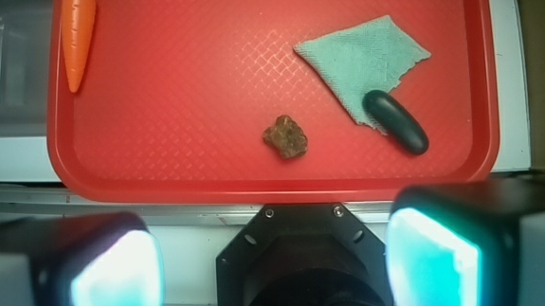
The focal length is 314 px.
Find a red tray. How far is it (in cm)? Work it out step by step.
Position in the image: (274, 184)
Endpoints: (51, 47), (492, 47)
Apparent size = 492 - 51 = 441 px
Real size ≈ 41.5 cm
Depth = focal length * real size / apparent size = 314 * 41.5 / 441 = 29.5 cm
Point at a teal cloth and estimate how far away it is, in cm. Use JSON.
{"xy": [364, 62], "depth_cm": 28.9}
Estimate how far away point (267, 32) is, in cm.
29.3
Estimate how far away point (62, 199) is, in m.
0.285
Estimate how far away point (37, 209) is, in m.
0.283
